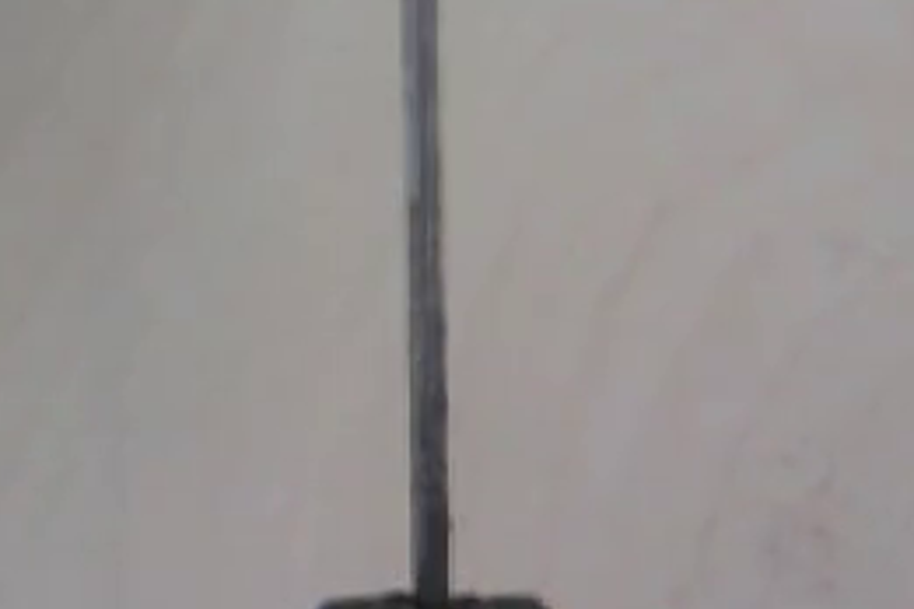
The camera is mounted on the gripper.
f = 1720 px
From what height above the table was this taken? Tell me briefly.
The camera is at 17.5 centimetres.

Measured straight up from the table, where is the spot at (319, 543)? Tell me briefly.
Its height is 0.0 centimetres.

